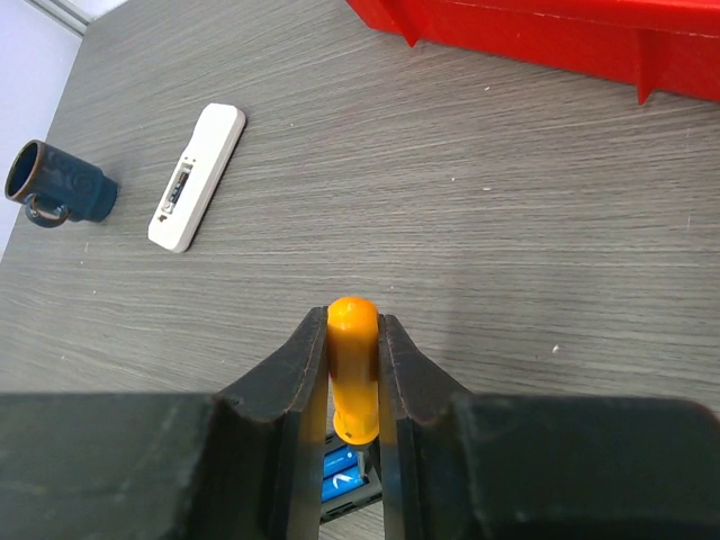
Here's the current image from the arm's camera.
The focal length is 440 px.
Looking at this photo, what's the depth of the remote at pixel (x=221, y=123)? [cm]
About 36.6 centimeters
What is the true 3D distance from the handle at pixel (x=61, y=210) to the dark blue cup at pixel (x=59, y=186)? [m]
About 0.024 meters
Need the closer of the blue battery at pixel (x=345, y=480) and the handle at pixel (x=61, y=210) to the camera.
The blue battery
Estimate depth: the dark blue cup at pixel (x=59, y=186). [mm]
About 416 millimeters
